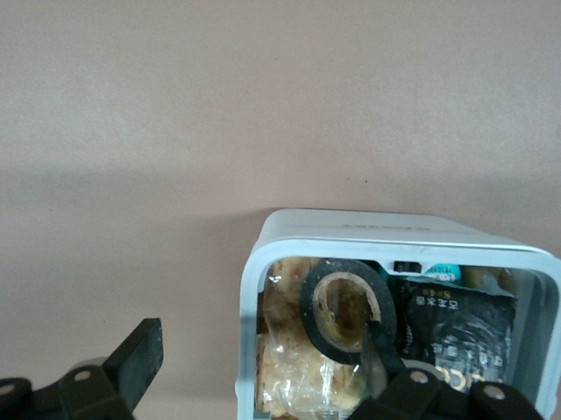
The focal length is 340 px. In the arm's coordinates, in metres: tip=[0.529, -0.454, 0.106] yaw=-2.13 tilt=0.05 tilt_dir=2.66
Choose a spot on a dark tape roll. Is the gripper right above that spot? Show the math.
Dark tape roll: at (315, 323)
Going straight down, the gripper lands at: (261, 341)
Offset right in the picture ~ 0.027 m
Offset up in the picture ~ 0.004 m
Picture right, in the arm's axes = (cos(yaw), sin(yaw)) = (cos(-2.13), sin(-2.13)) = (-0.531, -0.848)
Picture up, in the arm's axes = (-sin(yaw), cos(yaw)) = (0.848, -0.531)
Move = offset right * picture right + offset up * picture up = 0.027 * (-0.531, -0.848) + 0.004 * (0.848, -0.531) = (-0.011, -0.025) m
Goal = tip + move = (0.529, -0.454) + (-0.011, -0.025) = (0.518, -0.479) m
Distance to move = sqrt((-0.011)**2 + (-0.025)**2) = 0.027 m
Lined up (within 0.02 m)? 0.027 >= 0.02, so no
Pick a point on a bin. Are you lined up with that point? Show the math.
Bin: at (251, 297)
Going straight down, the gripper lands at: (261, 341)
Offset right in the picture ~ -0.003 m
Offset up in the picture ~ 0.027 m
Picture right, in the arm's axes = (cos(yaw), sin(yaw)) = (cos(-2.13), sin(-2.13)) = (-0.531, -0.848)
Picture up, in the arm's axes = (-sin(yaw), cos(yaw)) = (0.848, -0.531)
Move = offset right * picture right + offset up * picture up = -0.003 * (-0.531, -0.848) + 0.027 * (0.848, -0.531) = (0.024, -0.012) m
Goal = tip + move = (0.529, -0.454) + (0.024, -0.012) = (0.553, -0.466) m
Distance to move = sqrt(0.024**2 + (-0.012)**2) = 0.027 m
Lined up (within 0.02 m)? 0.027 >= 0.02, so no
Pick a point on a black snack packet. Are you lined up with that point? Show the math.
Black snack packet: at (456, 337)
Going straight down, the gripper lands at: (261, 341)
Offset right in the picture ~ 0.093 m
Offset up in the picture ~ 0.002 m
Picture right, in the arm's axes = (cos(yaw), sin(yaw)) = (cos(-2.13), sin(-2.13)) = (-0.531, -0.848)
Picture up, in the arm's axes = (-sin(yaw), cos(yaw)) = (0.848, -0.531)
Move = offset right * picture right + offset up * picture up = 0.093 * (-0.531, -0.848) + 0.002 * (0.848, -0.531) = (-0.048, -0.080) m
Goal = tip + move = (0.529, -0.454) + (-0.048, -0.080) = (0.481, -0.534) m
Distance to move = sqrt((-0.048)**2 + (-0.080)**2) = 0.093 m
Lined up (within 0.02 m)? 0.093 >= 0.02, so no
